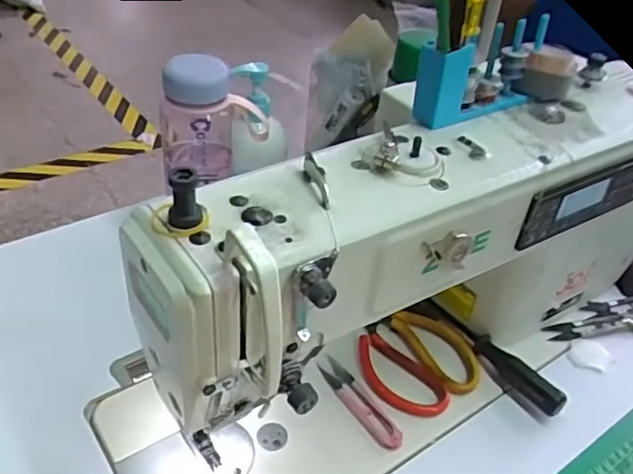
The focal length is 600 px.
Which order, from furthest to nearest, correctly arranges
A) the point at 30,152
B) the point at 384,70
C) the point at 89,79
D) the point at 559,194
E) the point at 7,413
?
1. the point at 89,79
2. the point at 30,152
3. the point at 384,70
4. the point at 7,413
5. the point at 559,194

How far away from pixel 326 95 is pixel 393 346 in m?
0.32

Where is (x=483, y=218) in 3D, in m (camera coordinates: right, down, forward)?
(0.111, -0.012, 0.400)

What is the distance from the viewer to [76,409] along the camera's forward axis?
0.49 metres

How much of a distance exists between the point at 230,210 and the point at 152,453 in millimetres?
228

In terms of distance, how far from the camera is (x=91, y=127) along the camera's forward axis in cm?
229.8

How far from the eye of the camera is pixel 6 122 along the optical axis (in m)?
2.29

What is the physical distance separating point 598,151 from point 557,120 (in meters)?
0.04

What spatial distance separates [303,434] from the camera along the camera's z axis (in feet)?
1.58

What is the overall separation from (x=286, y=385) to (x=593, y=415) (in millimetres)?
293

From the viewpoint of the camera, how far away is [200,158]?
62.7 cm

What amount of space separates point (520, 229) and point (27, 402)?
411 millimetres

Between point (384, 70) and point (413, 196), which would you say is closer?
point (413, 196)

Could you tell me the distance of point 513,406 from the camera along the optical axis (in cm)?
52.7

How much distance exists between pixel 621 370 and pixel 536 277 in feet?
0.44

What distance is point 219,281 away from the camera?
0.30 meters

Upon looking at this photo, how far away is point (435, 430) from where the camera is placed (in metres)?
0.49

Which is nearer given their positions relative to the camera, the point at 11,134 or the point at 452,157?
the point at 452,157

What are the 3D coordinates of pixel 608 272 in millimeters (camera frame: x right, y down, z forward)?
(303, 37, 625)

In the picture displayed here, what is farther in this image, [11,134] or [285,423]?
[11,134]

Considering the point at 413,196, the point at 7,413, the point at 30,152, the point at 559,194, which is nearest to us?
the point at 413,196

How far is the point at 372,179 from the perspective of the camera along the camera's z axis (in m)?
0.38

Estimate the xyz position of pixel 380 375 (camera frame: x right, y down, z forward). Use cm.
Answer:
(5.7, 12.3, 53.4)
